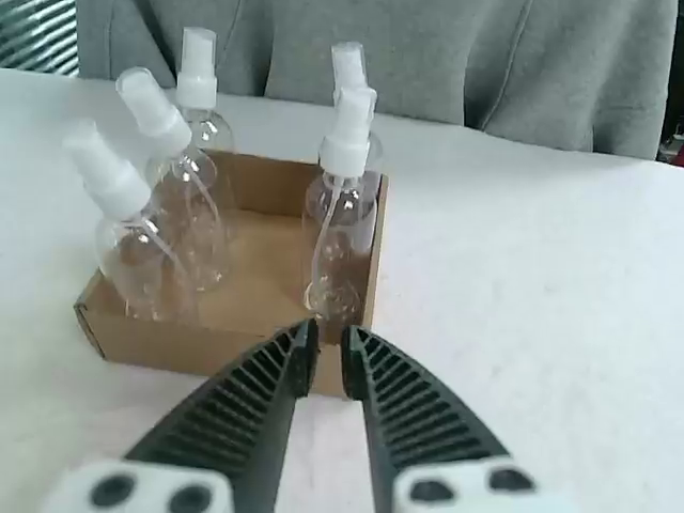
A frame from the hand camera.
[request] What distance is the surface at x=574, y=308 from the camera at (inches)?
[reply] About 13.8in from the camera.
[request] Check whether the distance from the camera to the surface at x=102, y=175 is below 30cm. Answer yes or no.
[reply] Yes
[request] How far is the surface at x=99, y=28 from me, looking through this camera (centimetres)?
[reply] About 48.7cm from the camera.
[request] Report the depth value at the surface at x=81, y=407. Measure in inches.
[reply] It's roughly 10.5in from the lens.
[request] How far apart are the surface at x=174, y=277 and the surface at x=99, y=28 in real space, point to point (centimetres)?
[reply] Around 36.2cm.
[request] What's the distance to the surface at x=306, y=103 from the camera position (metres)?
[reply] Maybe 0.535m.
